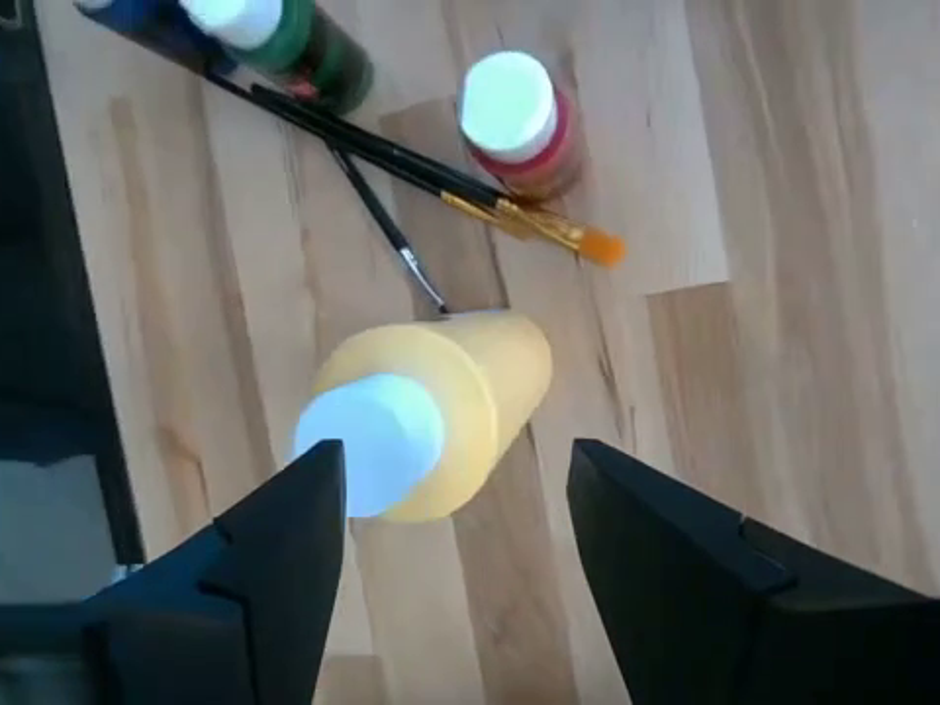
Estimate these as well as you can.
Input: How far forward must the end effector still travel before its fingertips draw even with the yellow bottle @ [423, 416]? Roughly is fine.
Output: around 3 centimeters
